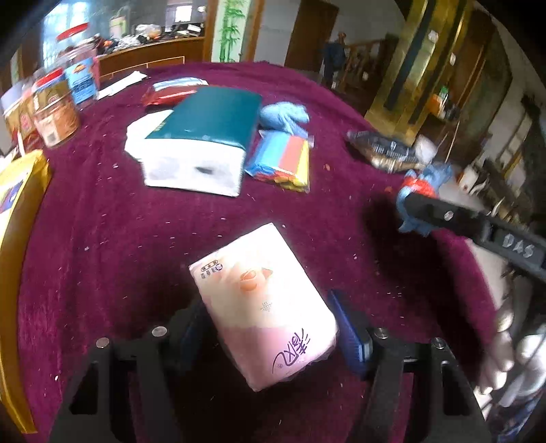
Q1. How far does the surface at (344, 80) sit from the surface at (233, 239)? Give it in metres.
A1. Taking depth into account, the surface at (233, 239) and the surface at (344, 80) are 3.481 metres apart.

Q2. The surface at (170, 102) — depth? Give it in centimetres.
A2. Measured from the camera, the surface at (170, 102) is 26.4 centimetres away.

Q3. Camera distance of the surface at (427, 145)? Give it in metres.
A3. From the viewpoint of this photo, the surface at (427, 145) is 1.664 metres away.

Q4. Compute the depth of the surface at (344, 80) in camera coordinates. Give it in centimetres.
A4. The range from the camera to the surface at (344, 80) is 241.6 centimetres.

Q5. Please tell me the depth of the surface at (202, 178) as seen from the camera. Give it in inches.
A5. The camera sees the surface at (202, 178) at a depth of 6.4 inches.

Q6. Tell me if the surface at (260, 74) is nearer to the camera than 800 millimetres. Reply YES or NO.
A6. YES.

